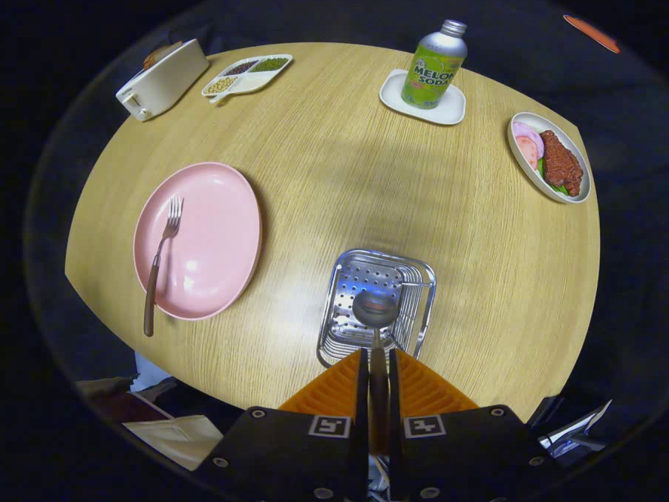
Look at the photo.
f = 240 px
(1) how much further is the small white tray at (451, 111) than the surface at (563, 276) from the cam
Solution: 46mm
(2) What's the z-distance of the surface at (259, 125) from the camera?
Solution: 302mm
(3) what is distance of the pink plate at (214, 238) to the camera
Solution: 273mm
(4) Find the depth of the surface at (557, 391).
Solution: 204mm
